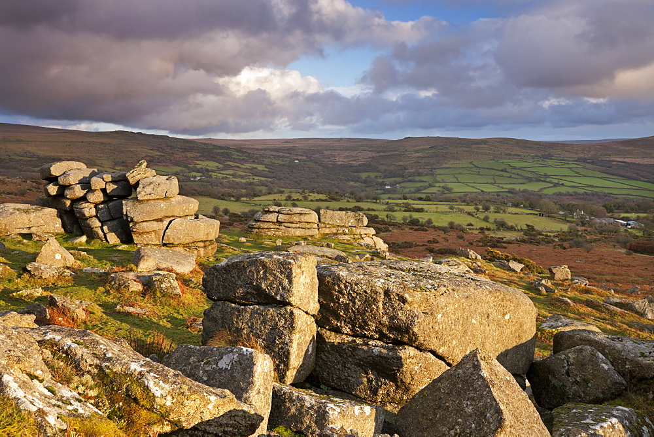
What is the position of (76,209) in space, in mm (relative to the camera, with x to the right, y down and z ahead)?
(-18406, -698, 27625)

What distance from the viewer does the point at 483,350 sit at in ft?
30.3

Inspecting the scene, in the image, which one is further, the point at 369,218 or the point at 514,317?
the point at 369,218

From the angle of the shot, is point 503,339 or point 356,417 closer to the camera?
point 356,417

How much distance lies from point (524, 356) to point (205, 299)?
12625 mm

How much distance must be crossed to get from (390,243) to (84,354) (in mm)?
48563

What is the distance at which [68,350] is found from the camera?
248 inches

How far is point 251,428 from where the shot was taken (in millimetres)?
6266

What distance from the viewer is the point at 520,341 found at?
33.3ft

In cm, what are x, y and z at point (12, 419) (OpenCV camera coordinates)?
(-334, 214, 399)

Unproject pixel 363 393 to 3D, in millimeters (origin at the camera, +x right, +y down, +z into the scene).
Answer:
(854, 4117, 8836)

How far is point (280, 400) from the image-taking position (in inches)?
291

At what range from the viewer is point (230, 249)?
29453 millimetres

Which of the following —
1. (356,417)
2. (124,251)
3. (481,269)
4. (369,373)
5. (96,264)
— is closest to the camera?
(356,417)

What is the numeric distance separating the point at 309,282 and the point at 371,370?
2.52 m

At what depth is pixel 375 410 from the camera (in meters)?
7.46

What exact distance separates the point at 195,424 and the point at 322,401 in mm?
2397

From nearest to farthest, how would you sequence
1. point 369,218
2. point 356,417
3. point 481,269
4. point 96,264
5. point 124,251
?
point 356,417, point 96,264, point 124,251, point 481,269, point 369,218

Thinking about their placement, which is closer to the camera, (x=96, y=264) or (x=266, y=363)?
(x=266, y=363)

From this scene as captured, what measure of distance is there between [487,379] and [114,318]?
11.9 m

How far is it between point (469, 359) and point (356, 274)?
3213mm

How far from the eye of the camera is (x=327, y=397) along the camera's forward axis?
7.57 meters

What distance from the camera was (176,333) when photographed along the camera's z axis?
12.3m
